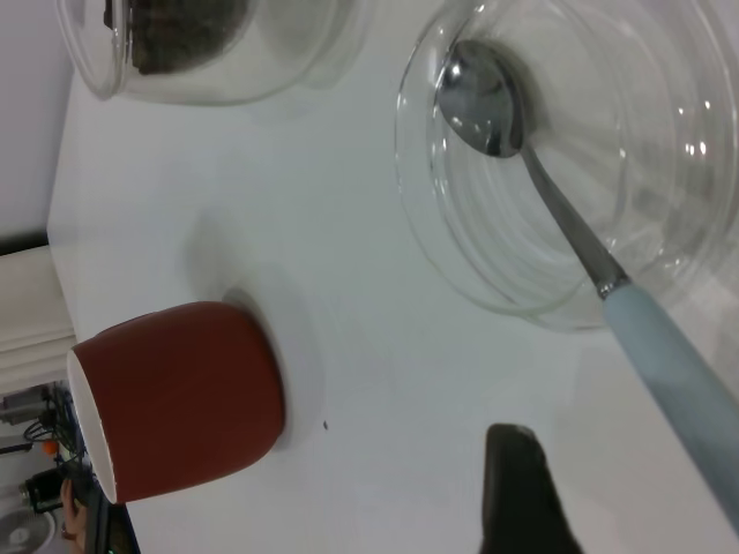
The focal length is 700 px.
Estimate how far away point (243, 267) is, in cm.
37.0
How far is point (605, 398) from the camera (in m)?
0.18
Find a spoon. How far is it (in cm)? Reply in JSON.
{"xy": [483, 103], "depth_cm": 18.3}
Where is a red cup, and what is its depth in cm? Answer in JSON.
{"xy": [176, 387], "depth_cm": 33.0}
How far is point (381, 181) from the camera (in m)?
0.24
